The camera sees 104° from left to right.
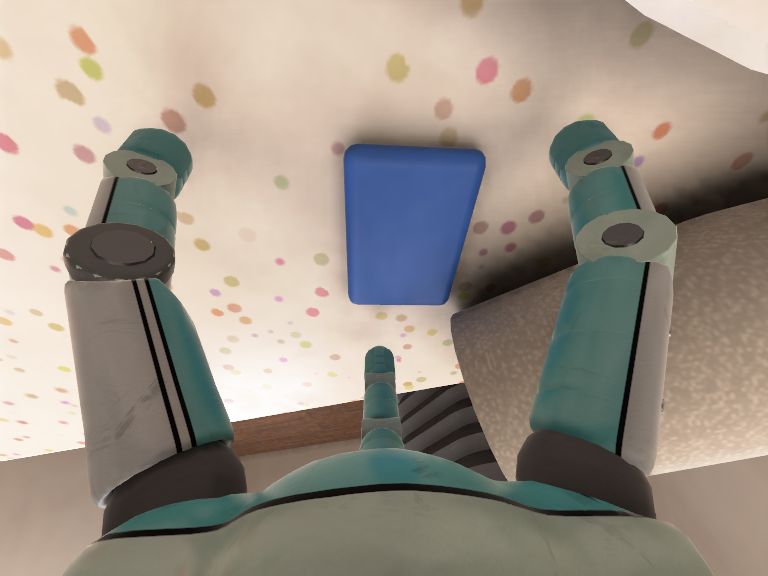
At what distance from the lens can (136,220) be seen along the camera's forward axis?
0.231 ft

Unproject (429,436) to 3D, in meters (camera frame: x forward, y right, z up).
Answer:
(0.566, 0.085, -0.278)

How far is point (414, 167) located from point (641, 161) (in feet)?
0.34

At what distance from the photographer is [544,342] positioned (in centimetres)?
12.7

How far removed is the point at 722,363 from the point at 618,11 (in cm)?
12.3

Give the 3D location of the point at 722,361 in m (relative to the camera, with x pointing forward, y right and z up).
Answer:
(0.102, 0.114, -0.025)

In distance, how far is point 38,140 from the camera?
0.396 feet

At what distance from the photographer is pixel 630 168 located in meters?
0.08

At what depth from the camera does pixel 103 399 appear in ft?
0.16

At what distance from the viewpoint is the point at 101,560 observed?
0.110 feet

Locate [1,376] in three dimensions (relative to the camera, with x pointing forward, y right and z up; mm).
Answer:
(231, -292, -68)

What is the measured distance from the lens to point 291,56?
0.11 metres

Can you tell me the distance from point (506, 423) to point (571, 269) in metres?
0.08

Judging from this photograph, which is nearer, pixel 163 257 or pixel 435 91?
pixel 163 257

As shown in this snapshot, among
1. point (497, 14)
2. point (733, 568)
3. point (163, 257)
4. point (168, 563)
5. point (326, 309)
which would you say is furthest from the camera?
point (733, 568)

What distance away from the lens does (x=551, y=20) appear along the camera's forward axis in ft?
0.33

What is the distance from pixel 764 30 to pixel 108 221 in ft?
0.47

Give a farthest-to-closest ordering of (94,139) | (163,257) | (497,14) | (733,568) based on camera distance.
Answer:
(733,568), (94,139), (497,14), (163,257)

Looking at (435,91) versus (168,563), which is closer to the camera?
(168,563)

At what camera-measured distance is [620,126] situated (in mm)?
126

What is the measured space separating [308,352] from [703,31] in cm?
22.7

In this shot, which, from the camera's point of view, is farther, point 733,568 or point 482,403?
point 733,568

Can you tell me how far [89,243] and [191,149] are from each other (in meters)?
0.08
